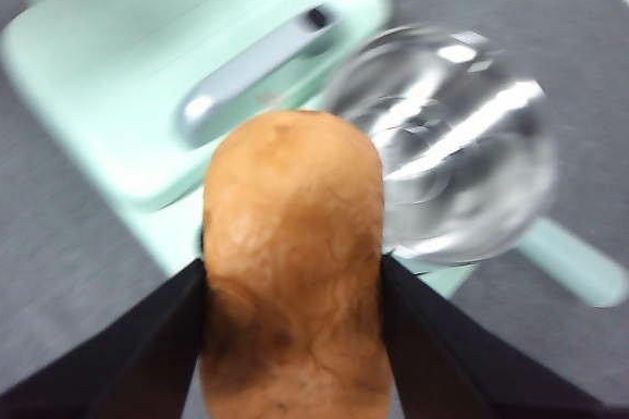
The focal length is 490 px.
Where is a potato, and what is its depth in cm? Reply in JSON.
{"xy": [294, 267], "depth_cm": 10.9}
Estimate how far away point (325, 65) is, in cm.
36.8
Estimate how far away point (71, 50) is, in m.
0.331
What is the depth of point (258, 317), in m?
0.109
